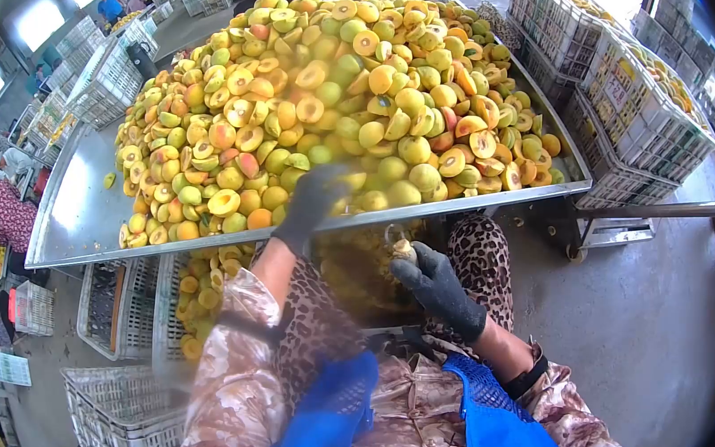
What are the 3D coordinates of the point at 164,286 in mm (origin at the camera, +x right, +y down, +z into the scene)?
(-585, 193, 664)

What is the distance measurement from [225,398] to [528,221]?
1.108 meters

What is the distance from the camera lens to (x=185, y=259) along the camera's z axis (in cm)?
79.0

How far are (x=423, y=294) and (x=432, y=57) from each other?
51.4 cm

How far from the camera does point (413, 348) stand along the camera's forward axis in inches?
15.80

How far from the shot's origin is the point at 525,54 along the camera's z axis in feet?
2.688

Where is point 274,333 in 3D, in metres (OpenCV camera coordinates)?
(-0.141, 0.190, 0.427)

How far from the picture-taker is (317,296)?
1.620 feet

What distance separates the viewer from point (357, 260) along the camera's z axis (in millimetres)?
745

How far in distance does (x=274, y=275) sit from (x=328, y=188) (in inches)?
6.51

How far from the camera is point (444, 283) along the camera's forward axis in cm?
32.5

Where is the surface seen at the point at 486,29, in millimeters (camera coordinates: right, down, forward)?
(466, -682, 707)

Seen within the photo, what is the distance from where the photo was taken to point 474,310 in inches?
12.36

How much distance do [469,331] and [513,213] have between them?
818 mm

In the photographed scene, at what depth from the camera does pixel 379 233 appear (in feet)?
2.450

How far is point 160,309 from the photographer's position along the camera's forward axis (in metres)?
0.625

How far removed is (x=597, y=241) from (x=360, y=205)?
921mm

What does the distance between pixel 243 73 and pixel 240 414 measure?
2.246 ft
